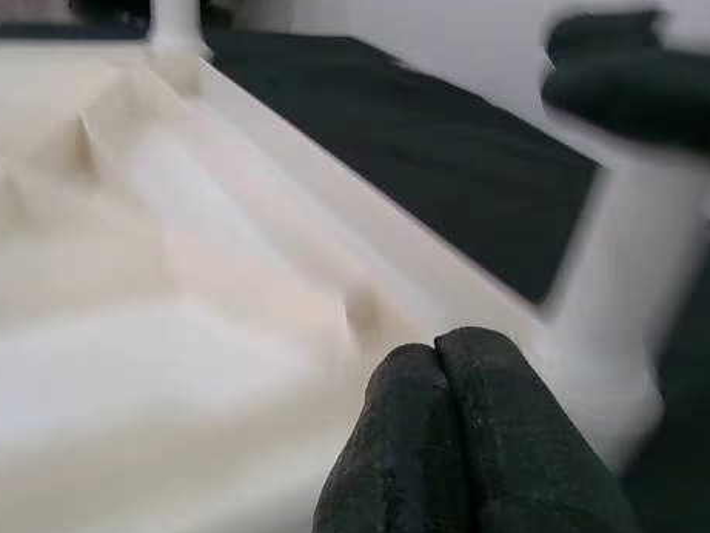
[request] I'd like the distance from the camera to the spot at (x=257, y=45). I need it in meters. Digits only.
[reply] 0.833
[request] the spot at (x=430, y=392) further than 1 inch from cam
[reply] yep
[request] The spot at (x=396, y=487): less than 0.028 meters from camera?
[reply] nope
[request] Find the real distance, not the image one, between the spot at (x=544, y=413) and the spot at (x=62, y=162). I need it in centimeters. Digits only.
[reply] 30.7
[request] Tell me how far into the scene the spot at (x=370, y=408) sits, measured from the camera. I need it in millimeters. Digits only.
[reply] 77
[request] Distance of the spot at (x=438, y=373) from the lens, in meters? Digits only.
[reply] 0.081
